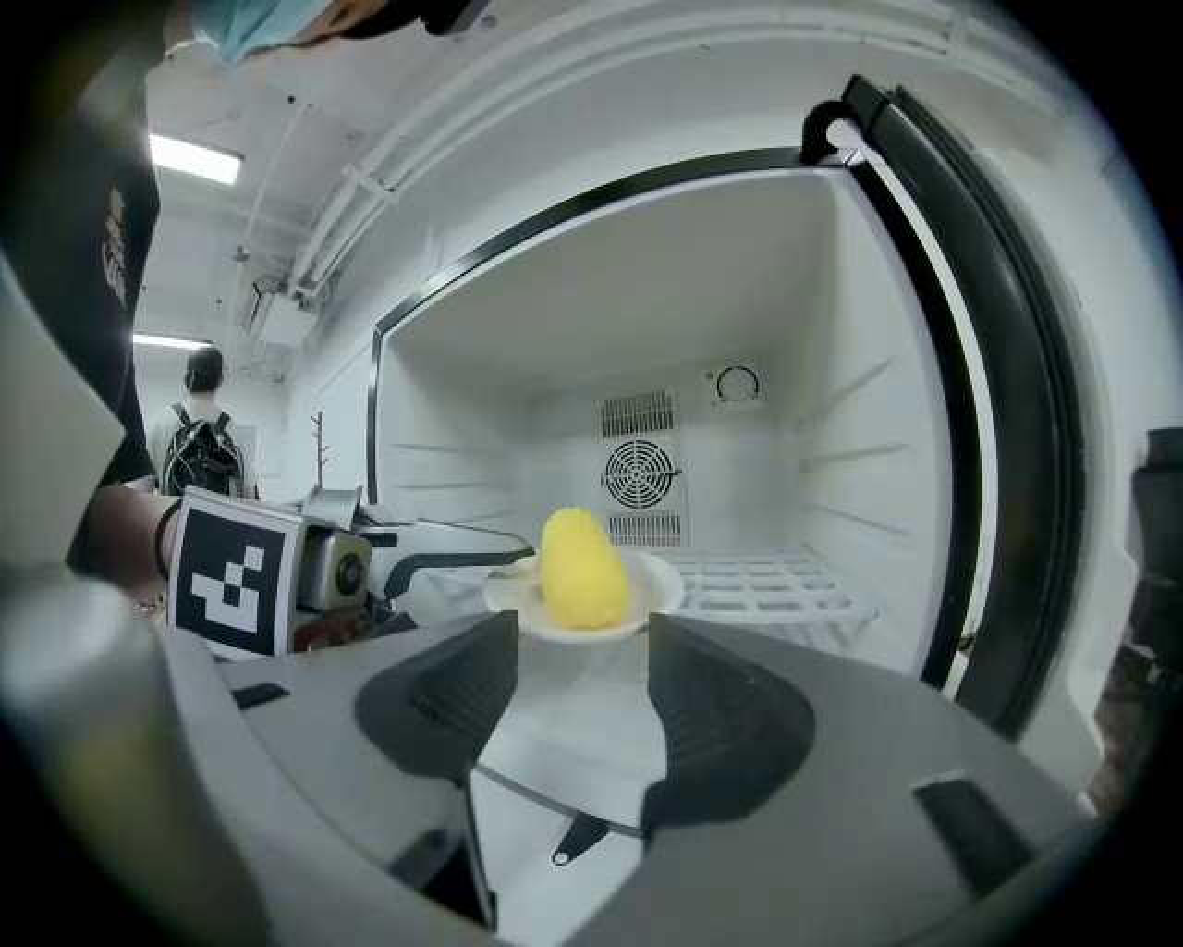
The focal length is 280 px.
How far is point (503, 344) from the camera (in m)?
0.26
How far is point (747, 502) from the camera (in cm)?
27.5
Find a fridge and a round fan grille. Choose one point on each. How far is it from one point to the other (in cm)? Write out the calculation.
Fridge: pixel (816, 352), depth ~ 16.5 cm
Round fan grille: pixel (644, 474), depth ~ 31.9 cm
Offset in the image plane ~ 13.9 cm
Depth offset = 31.9 - 16.5 = 15.4 cm
Straight-line distance = sqrt(offset in the image plane**2 + depth offset**2) = sqrt(13.9**2 + 15.4**2) = 20.7 cm
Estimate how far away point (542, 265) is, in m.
0.16
